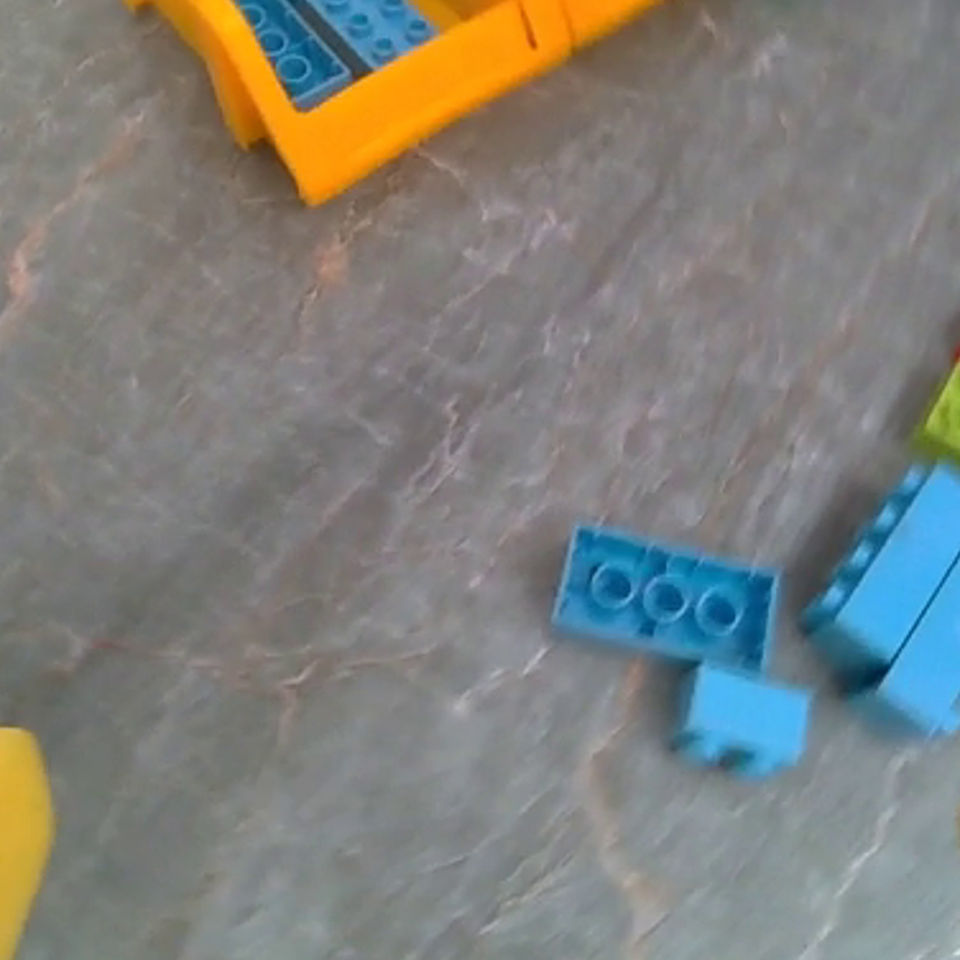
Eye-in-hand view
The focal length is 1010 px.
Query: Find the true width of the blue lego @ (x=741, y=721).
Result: 3.4 cm or so.
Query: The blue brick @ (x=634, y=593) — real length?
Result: I'd put the blue brick @ (x=634, y=593) at 6.4 cm.
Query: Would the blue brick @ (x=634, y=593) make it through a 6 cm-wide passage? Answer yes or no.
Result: yes
